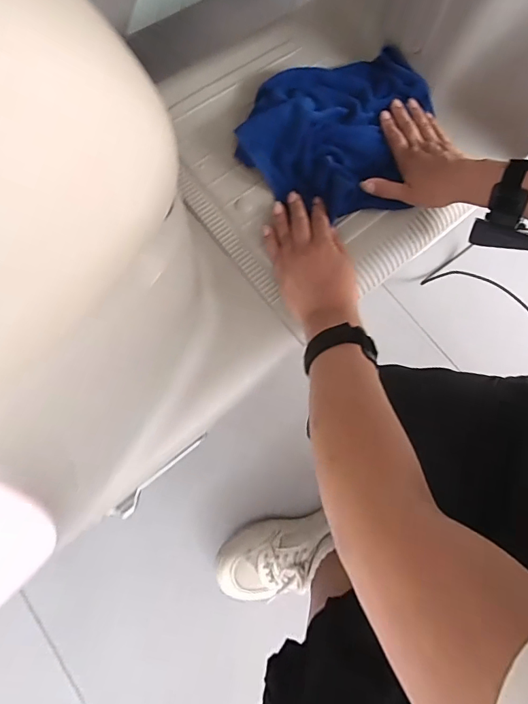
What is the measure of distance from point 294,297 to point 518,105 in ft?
1.225

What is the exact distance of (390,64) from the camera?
19.23 inches

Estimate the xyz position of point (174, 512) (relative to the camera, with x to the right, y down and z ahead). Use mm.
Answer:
(-141, 256, 869)

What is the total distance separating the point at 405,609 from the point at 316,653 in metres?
0.375

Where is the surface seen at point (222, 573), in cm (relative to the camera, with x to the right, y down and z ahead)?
(-5.1, 32.5, 79.2)

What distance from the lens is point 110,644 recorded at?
2.827ft

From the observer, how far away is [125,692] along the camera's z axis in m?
0.846

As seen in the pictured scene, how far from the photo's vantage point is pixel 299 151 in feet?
1.599

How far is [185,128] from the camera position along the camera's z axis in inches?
20.57

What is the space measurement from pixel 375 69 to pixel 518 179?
268 mm

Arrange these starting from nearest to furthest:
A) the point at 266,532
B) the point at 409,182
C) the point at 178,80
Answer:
the point at 409,182 < the point at 178,80 < the point at 266,532

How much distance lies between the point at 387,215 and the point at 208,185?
21.9 cm

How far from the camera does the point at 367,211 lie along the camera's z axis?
19.07 inches

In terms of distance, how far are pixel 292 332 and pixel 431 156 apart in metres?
0.263

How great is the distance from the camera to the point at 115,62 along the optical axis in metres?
0.245

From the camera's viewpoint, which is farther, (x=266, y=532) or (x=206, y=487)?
(x=206, y=487)

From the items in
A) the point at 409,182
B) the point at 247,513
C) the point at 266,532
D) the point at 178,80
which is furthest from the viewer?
the point at 247,513

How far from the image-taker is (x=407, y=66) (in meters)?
0.486

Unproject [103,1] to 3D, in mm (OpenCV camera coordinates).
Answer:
(-275, -611, 687)

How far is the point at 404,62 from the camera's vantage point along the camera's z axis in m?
0.484

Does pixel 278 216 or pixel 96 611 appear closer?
pixel 278 216
